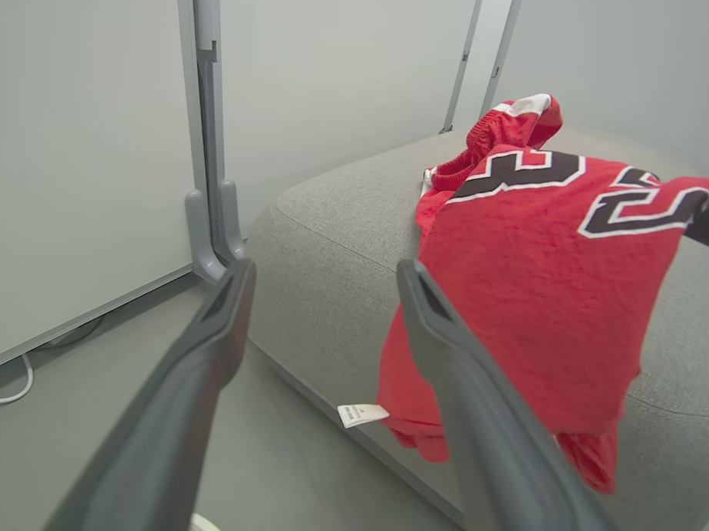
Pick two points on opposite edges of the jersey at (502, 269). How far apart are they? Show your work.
Physical size ≈ 10.9 cm
Endpoints: (421, 242), (649, 318)
Size in the image = √((649 - 421)² + (318 - 242)²) = 240 px
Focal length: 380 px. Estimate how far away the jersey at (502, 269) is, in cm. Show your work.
Distance = focal length · physical size / size in the image = 380 · 10.9 / 240 = 17.3 cm
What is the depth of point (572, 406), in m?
0.155
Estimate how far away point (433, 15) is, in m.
1.109
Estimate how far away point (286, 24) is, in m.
0.730
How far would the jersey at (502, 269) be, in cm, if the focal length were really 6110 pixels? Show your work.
Distance = focal length · physical size / size in the image = 6110 · 10.9 / 240 = 277.5 cm
